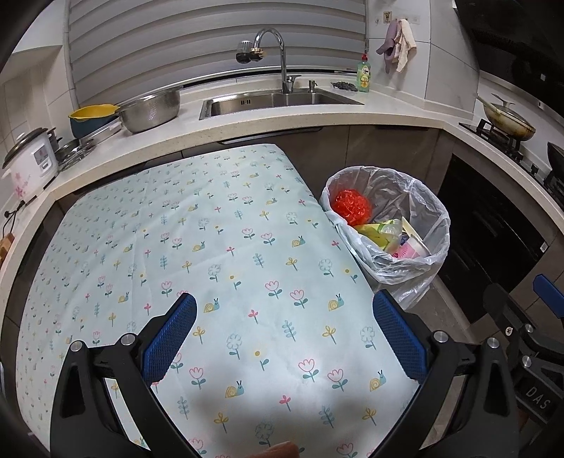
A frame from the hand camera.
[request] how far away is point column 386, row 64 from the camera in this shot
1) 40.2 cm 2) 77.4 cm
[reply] 2
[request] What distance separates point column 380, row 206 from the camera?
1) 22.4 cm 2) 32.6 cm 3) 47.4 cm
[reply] 3
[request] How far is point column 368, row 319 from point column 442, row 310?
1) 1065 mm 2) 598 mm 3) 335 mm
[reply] 1
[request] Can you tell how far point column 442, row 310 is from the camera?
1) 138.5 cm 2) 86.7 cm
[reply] 2
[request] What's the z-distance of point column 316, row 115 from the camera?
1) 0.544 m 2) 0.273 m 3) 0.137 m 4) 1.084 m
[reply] 1
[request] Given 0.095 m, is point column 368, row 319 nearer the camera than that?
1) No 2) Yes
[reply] 1
